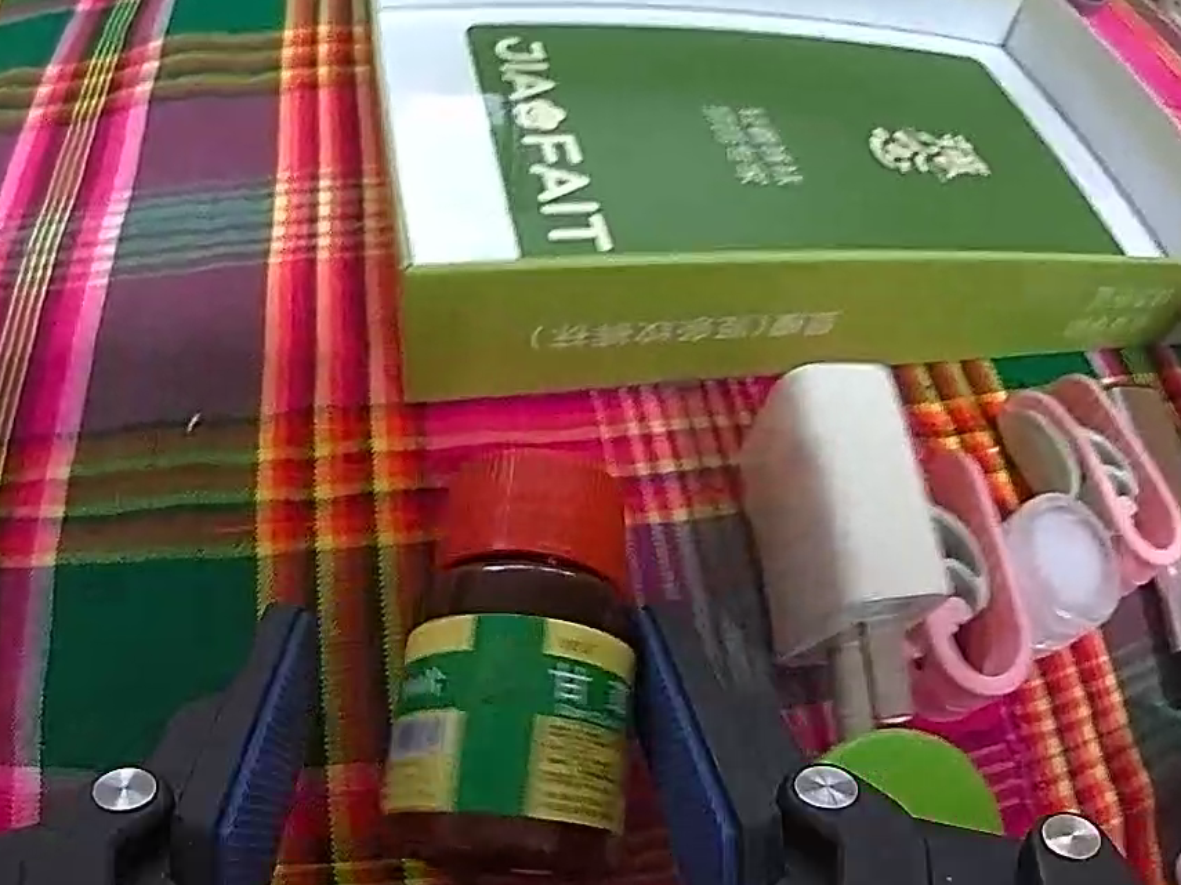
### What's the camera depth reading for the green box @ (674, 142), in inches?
7.9 inches

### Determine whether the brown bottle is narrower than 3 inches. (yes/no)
yes

